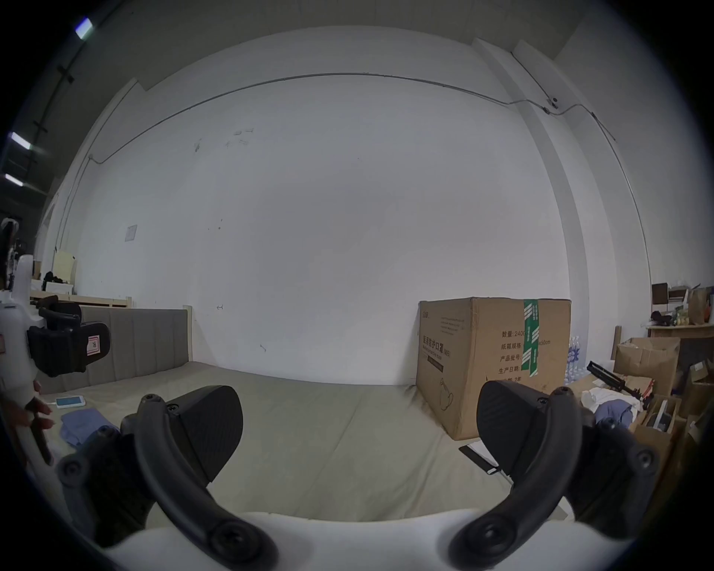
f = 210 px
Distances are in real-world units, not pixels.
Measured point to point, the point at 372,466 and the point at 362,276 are 96 cm apart.
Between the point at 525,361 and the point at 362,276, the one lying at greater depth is the point at 362,276.
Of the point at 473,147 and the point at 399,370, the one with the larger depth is the point at 473,147.
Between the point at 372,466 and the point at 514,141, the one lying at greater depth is the point at 514,141.
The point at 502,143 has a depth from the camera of 136 cm.
